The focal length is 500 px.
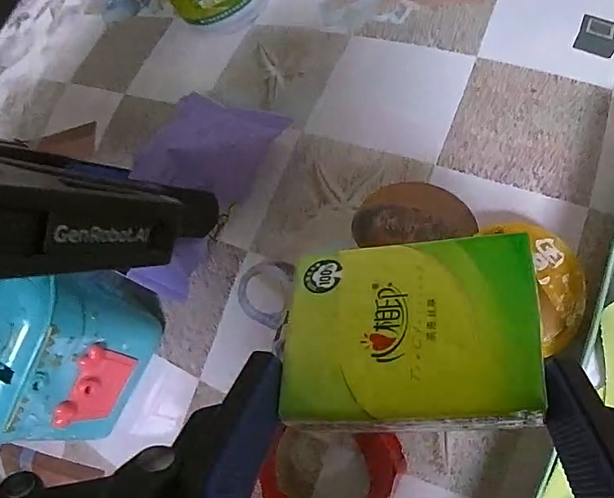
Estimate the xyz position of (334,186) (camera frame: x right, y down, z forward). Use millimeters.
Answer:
(12, -27, 218)

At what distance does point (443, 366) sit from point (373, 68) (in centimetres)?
17.0

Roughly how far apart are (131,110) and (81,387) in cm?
16.8

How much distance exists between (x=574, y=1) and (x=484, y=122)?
0.09m

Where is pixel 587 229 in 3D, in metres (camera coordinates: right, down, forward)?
(0.108, -0.007, 0.173)

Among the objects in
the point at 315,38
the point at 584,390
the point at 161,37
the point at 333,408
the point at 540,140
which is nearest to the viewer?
the point at 584,390

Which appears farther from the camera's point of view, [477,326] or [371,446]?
[371,446]

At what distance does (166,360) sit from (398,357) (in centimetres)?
14.5

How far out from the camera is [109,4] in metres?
0.34

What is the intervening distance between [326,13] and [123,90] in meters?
0.14

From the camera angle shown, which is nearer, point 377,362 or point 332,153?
point 377,362

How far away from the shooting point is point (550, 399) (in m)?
0.10

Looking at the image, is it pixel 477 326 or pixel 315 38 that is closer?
pixel 477 326

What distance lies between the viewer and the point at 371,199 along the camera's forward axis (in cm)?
21.0

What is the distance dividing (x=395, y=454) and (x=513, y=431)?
4.4 centimetres

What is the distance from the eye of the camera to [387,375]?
0.354ft

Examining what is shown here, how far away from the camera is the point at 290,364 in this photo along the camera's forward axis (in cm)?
11.9

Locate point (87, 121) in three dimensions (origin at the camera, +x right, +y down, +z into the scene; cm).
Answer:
(-14.4, -7.8, 29.4)

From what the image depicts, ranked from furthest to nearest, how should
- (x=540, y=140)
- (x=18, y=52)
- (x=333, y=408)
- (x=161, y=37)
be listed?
(x=18, y=52) → (x=161, y=37) → (x=540, y=140) → (x=333, y=408)

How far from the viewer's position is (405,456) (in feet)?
0.57

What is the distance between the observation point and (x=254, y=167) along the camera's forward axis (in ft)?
0.76

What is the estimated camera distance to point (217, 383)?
0.21m

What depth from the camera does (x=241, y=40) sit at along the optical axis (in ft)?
0.88
